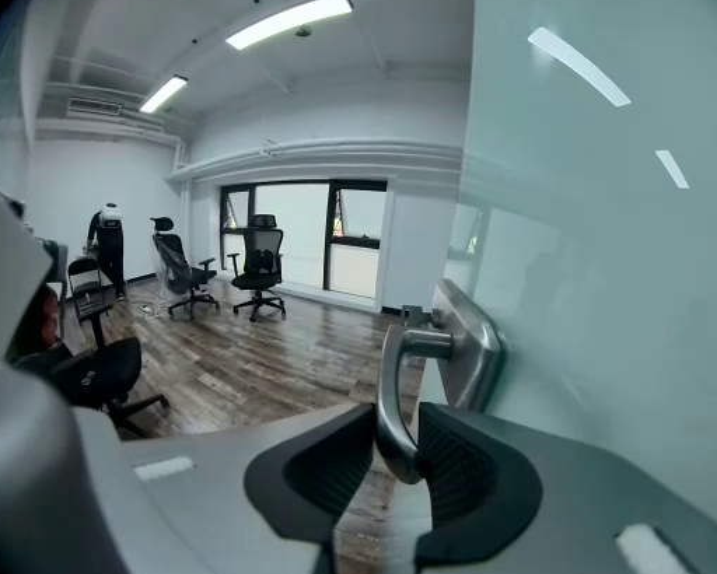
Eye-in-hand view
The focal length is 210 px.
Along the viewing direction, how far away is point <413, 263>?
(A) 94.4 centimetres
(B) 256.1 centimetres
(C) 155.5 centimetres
(B) 256.1 centimetres
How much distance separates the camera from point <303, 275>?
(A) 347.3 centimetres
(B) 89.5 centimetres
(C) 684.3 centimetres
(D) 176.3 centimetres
(A) 347.3 centimetres
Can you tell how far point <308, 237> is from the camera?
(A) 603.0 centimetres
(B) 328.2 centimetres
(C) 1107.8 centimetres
(B) 328.2 centimetres
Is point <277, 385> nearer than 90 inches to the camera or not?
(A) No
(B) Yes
(B) Yes
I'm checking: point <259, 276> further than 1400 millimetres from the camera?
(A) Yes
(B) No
(A) Yes
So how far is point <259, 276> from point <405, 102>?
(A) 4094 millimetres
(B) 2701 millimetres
(B) 2701 millimetres
